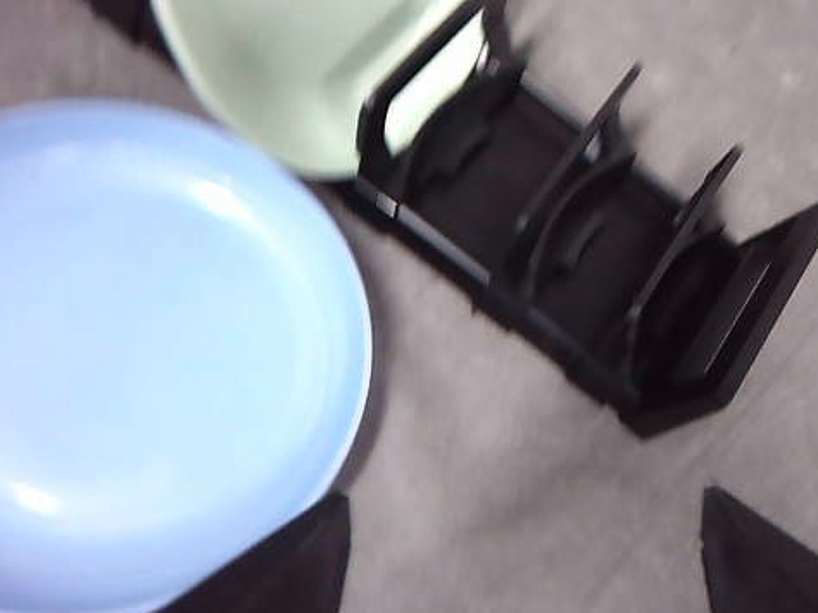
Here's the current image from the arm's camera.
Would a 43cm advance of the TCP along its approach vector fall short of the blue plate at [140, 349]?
No.
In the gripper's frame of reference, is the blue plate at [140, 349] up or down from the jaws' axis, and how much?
5.1cm down.
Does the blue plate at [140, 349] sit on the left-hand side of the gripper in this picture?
Yes.
